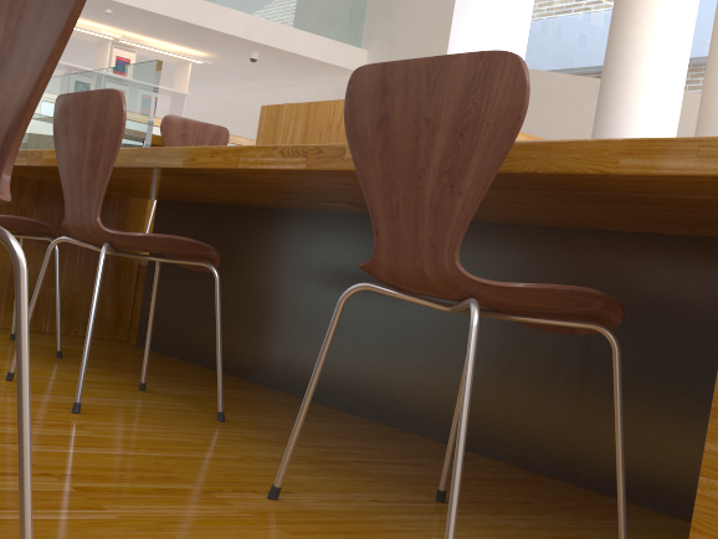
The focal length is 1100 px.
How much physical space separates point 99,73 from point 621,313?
11.8 feet

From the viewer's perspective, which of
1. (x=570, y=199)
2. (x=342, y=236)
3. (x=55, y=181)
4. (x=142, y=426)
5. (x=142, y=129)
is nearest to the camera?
(x=570, y=199)

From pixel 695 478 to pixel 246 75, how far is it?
9.93 meters

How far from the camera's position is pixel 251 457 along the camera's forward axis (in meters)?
2.09

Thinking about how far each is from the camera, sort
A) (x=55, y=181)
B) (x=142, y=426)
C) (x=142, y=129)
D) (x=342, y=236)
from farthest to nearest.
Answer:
1. (x=142, y=129)
2. (x=55, y=181)
3. (x=342, y=236)
4. (x=142, y=426)

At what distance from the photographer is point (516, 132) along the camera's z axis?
1.46 m

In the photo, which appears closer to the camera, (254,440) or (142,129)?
(254,440)

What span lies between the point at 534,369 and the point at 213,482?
0.99 meters

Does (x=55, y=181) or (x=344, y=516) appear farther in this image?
(x=55, y=181)

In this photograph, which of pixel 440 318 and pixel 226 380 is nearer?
pixel 440 318

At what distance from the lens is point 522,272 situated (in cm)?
261

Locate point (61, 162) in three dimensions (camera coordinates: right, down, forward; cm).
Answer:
(-69, -25, 255)

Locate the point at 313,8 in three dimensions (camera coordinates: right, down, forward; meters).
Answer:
(-0.43, -2.42, 10.33)

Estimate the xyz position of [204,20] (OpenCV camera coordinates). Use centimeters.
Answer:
(-133, -214, 952)

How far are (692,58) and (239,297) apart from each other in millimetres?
5571

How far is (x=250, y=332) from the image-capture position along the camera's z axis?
3.50m

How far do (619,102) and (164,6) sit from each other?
186 inches

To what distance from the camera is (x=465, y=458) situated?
100.0 inches

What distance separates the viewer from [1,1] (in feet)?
3.91

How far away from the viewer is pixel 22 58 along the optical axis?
1088mm

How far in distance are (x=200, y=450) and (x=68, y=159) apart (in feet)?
2.67

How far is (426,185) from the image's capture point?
1.57 meters

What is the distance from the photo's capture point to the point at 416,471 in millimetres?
2250
